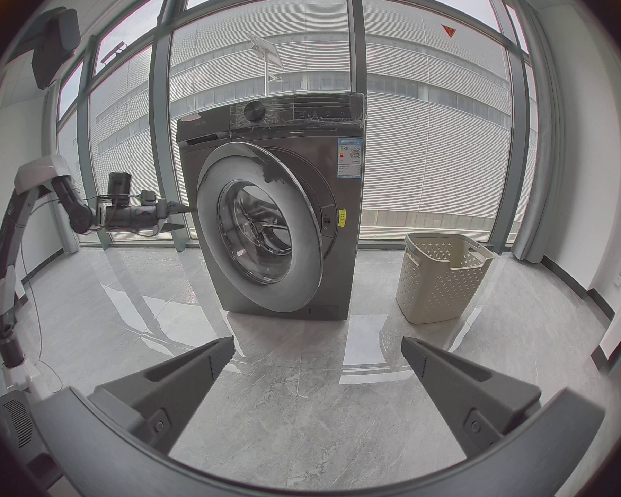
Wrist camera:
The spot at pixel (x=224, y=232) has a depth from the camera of 0.596 m.
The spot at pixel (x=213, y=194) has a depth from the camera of 0.511 m.
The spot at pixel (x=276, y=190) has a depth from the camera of 0.343 m.
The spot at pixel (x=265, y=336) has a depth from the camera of 0.709 m.
